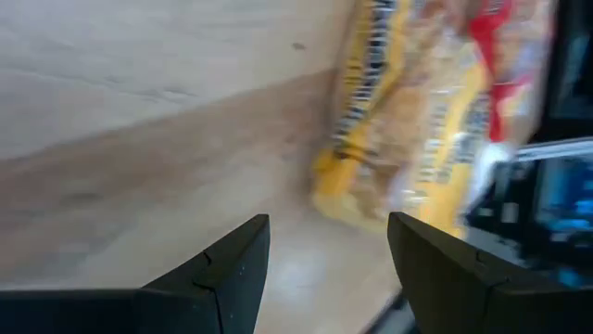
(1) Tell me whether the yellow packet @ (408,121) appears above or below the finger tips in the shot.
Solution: above
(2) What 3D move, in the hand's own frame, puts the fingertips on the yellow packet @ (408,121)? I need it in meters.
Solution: 0.040 m to the right; 0.029 m up; 0.041 m forward
